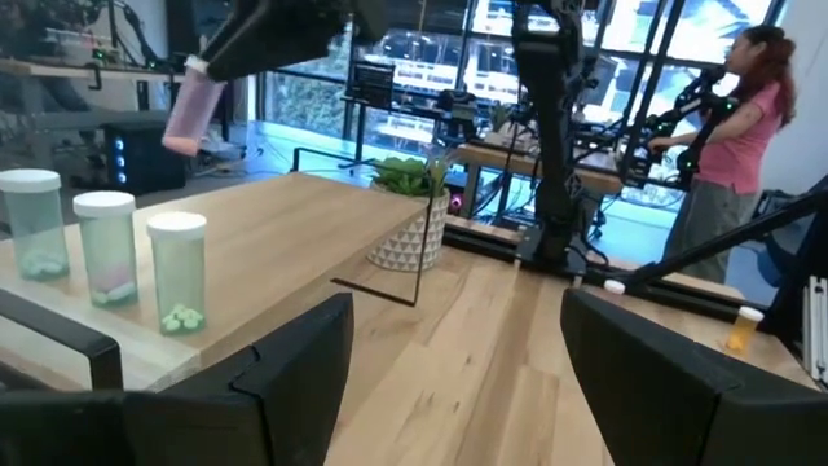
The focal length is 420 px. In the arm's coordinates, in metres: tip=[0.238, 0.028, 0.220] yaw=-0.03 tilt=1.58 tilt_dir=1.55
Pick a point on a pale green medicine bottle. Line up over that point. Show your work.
Pale green medicine bottle: at (105, 207)
Where the gripper would land: below the image
Offset right in the image ≈ -0.171 m
Offset up in the image ≈ 0.111 m
Image right, in the arm's axes = (cos(yaw), sin(yaw)) = (cos(-0.03), sin(-0.03)) = (1.000, -0.030)
Image up, in the arm's axes = (-sin(yaw), cos(yaw)) = (0.030, 1.000)
Move = offset right × image right + offset up × image up = -0.171 × (1.000, -0.030) + 0.111 × (0.030, 1.000) = (-0.168, 0.116) m
Target = tip + move = (0.238, 0.028) + (-0.168, 0.116) = (0.070, 0.144) m
Distance to move = √((-0.168)² + 0.116²) = 0.204 m
Lined up already (within 0.02 m)? 0.204 ≥ 0.02, so no
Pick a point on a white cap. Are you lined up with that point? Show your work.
White cap: at (174, 225)
Where the gripper would land: below the image
Offset right in the image ≈ -0.129 m
Offset up in the image ≈ 0.098 m
Image right, in the arm's axes = (cos(yaw), sin(yaw)) = (cos(-0.03), sin(-0.03)) = (1.000, -0.030)
Image up, in the arm's axes = (-sin(yaw), cos(yaw)) = (0.030, 1.000)
Move = offset right × image right + offset up × image up = -0.129 × (1.000, -0.030) + 0.098 × (0.030, 1.000) = (-0.126, 0.102) m
Target = tip + move = (0.238, 0.028) + (-0.126, 0.102) = (0.112, 0.130) m
Distance to move = √((-0.126)² + 0.102²) = 0.162 m
Lined up (within 0.02 m)? 0.162 ≥ 0.02, so no
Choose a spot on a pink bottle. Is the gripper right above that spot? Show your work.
Pink bottle: at (199, 92)
Where the gripper would land: below the image
Offset right in the image ≈ -0.163 m
Offset up in the image ≈ 0.191 m
Image right, in the arm's axes = (cos(yaw), sin(yaw)) = (cos(-0.03), sin(-0.03)) = (1.000, -0.030)
Image up, in the arm's axes = (-sin(yaw), cos(yaw)) = (0.030, 1.000)
Move = offset right × image right + offset up × image up = -0.163 × (1.000, -0.030) + 0.191 × (0.030, 1.000) = (-0.157, 0.196) m
Target = tip + move = (0.238, 0.028) + (-0.157, 0.196) = (0.081, 0.224) m
Distance to move = √((-0.157)² + 0.196²) = 0.251 m
Lined up (within 0.02 m)? 0.251 ≥ 0.02, so no
